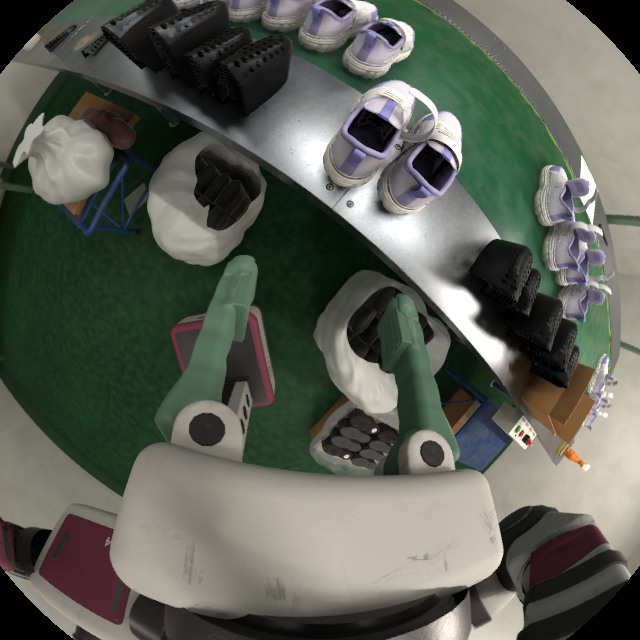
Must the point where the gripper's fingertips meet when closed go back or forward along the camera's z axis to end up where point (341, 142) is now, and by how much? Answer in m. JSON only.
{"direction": "forward", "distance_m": 0.086}

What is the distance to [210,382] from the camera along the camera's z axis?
0.212ft

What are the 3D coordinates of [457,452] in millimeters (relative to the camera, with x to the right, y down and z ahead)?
(47, 45, 65)

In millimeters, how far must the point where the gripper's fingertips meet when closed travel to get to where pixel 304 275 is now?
1005

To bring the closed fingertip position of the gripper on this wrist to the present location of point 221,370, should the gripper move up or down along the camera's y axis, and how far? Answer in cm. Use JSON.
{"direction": "down", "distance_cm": 2.9}

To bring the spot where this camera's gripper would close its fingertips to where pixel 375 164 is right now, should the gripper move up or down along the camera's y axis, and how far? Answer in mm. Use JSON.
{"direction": "up", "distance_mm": 169}

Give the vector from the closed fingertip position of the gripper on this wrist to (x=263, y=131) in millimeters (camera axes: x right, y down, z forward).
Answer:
(-80, -250, 126)

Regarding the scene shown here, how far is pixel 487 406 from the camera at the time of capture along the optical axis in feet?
2.723

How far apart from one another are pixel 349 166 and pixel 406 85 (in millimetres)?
190

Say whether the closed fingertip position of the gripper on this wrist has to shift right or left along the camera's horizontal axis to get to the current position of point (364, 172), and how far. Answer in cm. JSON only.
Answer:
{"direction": "right", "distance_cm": 5.2}

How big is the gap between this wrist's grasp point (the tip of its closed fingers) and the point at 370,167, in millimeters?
207

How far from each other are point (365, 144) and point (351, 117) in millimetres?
70

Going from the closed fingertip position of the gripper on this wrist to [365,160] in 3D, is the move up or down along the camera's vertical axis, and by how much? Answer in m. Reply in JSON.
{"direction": "up", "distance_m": 0.164}

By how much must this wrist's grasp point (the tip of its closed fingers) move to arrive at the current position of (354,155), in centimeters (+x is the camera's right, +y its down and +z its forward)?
(3.3, -15.2, 6.8)

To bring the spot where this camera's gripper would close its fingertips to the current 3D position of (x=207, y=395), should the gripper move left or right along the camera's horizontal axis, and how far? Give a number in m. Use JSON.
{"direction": "left", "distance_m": 0.033}

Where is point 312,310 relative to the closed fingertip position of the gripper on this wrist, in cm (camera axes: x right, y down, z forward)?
(-3.7, -3.3, 103.1)

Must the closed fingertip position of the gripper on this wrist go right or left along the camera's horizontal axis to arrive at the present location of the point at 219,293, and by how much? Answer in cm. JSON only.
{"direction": "left", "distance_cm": 4.5}

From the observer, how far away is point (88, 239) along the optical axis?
873 mm

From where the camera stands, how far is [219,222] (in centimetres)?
76.3

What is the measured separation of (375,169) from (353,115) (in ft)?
0.256
